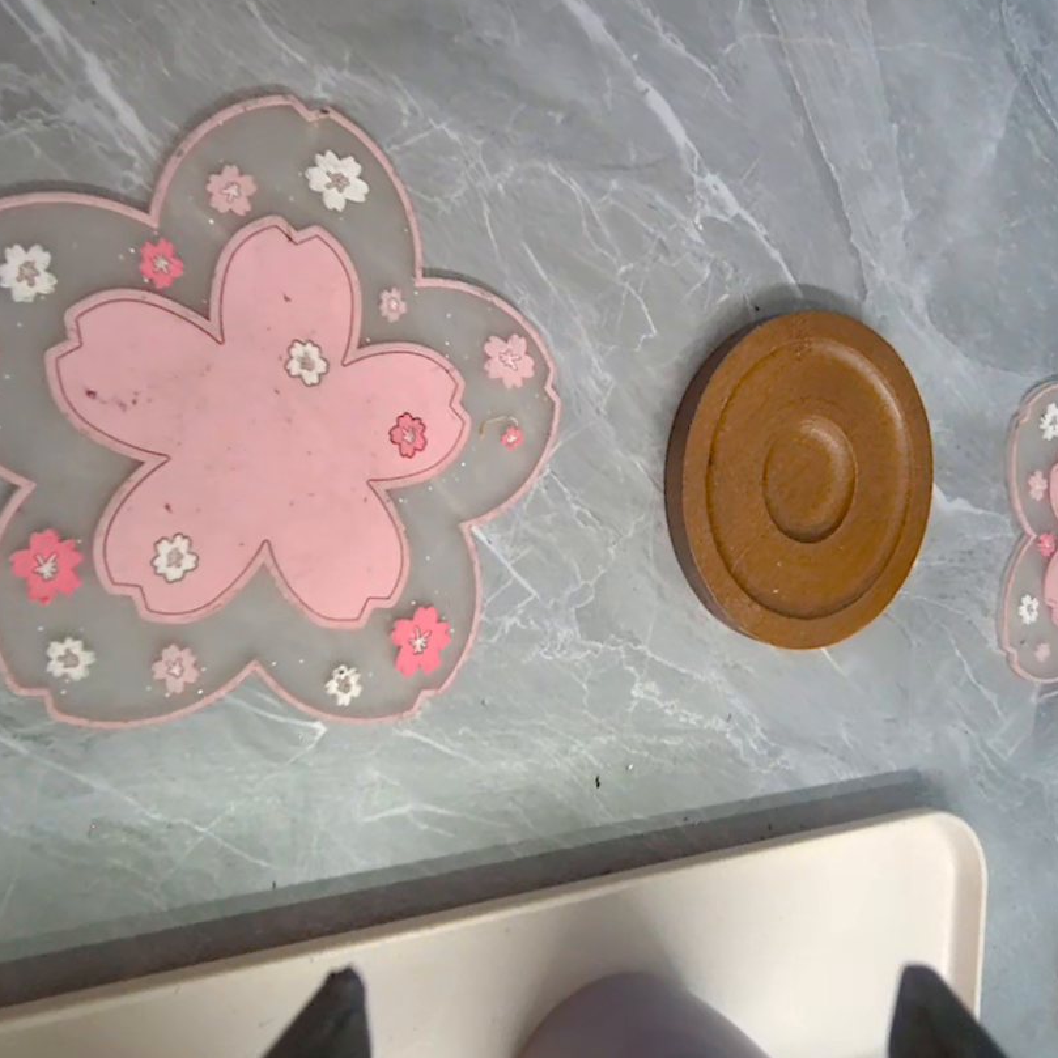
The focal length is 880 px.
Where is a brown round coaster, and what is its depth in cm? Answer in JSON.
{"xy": [799, 455], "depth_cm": 30.7}
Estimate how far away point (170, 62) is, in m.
0.214
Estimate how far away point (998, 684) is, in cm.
37.0
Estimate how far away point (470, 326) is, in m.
0.253
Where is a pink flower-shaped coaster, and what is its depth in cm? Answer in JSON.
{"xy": [259, 412], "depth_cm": 22.8}
